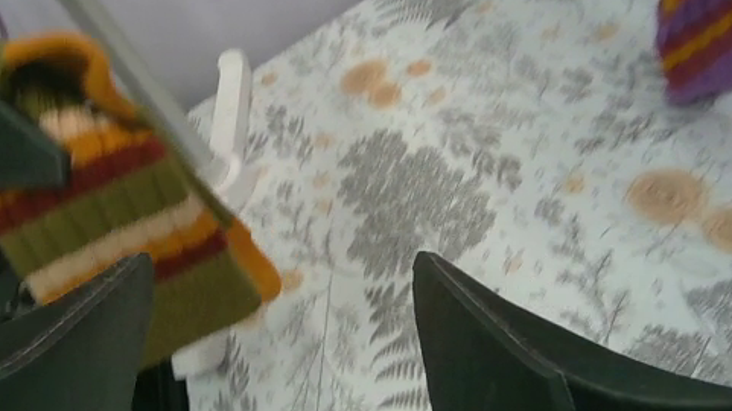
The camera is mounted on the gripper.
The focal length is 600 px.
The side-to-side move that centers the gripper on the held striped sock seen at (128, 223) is 6cm left.
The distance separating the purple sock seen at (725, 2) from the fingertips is 31cm.
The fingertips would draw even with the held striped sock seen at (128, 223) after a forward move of 5cm.
